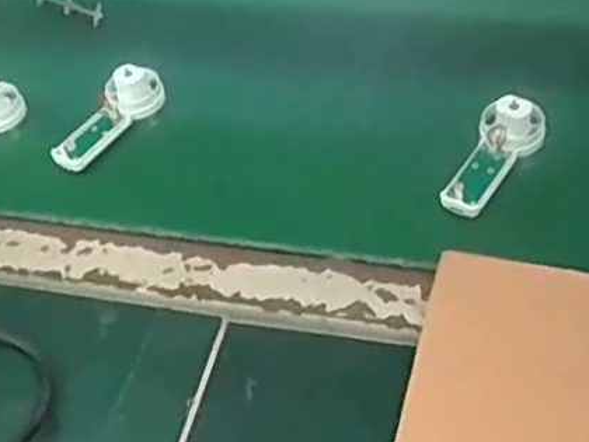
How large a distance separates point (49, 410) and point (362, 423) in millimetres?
165

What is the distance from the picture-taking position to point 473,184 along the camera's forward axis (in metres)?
0.517

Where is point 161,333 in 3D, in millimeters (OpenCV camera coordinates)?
(-73, 62, 482)

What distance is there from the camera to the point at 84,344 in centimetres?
48.6

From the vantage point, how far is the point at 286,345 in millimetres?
466

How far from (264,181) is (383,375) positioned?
1.266ft

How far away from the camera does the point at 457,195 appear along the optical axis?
507 millimetres

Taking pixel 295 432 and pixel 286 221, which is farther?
pixel 286 221

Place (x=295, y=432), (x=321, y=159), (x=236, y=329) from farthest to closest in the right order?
(x=321, y=159)
(x=236, y=329)
(x=295, y=432)

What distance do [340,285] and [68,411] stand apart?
16.0cm

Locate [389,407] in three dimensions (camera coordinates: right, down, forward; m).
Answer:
(0.047, 0.092, 0.429)

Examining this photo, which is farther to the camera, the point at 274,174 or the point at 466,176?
the point at 274,174

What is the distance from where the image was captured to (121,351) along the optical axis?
0.481 m

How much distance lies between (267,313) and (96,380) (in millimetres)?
98

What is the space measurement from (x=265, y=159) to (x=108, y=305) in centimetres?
32.1

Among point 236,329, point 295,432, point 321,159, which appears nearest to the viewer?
point 295,432

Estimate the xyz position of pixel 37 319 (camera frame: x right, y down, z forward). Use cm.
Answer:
(-14.6, 5.6, 49.8)

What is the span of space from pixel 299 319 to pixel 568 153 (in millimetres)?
443

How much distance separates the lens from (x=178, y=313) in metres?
0.490

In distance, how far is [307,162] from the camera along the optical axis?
76.5 centimetres

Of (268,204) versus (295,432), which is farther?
(268,204)

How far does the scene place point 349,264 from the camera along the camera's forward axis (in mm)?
502

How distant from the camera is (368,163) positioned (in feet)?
2.358
